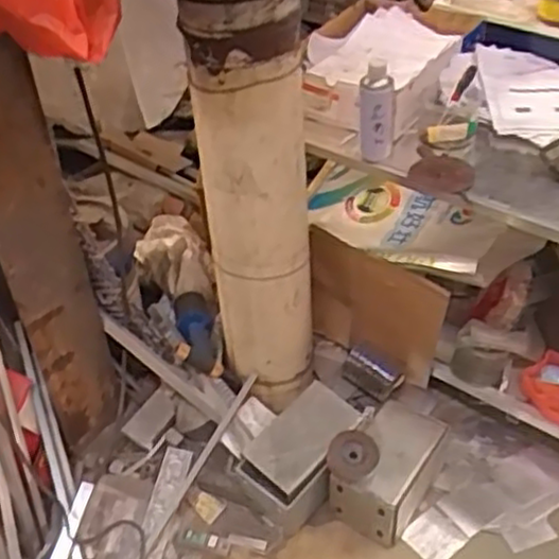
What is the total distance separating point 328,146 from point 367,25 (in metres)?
0.363

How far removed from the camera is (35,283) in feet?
4.522

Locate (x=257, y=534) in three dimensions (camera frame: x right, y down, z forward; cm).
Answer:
(-4.5, 50.8, 151.3)

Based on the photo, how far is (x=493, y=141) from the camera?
1.481 metres

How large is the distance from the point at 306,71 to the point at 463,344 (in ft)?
2.183

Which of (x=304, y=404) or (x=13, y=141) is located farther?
(x=304, y=404)

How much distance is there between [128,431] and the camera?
5.510ft

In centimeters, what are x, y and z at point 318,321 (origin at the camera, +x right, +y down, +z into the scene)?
(9.2, 10.1, 181.3)

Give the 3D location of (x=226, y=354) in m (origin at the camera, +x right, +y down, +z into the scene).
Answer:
(-0.118, 0.166, 1.670)

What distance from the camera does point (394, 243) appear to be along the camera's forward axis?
1675mm

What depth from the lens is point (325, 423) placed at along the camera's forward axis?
1540 mm

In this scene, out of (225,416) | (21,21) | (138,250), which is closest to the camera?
(21,21)

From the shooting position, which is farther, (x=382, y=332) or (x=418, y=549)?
(x=382, y=332)

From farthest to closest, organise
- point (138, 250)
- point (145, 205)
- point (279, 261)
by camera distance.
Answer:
point (145, 205)
point (138, 250)
point (279, 261)

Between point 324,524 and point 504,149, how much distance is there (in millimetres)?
817

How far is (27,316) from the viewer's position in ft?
4.614

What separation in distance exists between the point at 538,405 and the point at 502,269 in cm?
33.7

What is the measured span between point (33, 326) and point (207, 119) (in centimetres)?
51.9

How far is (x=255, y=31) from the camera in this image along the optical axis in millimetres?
1180

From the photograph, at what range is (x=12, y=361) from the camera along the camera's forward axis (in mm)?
1517

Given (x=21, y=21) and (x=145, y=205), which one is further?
(x=145, y=205)

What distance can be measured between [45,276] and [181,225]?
1.872ft

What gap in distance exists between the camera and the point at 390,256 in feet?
5.403
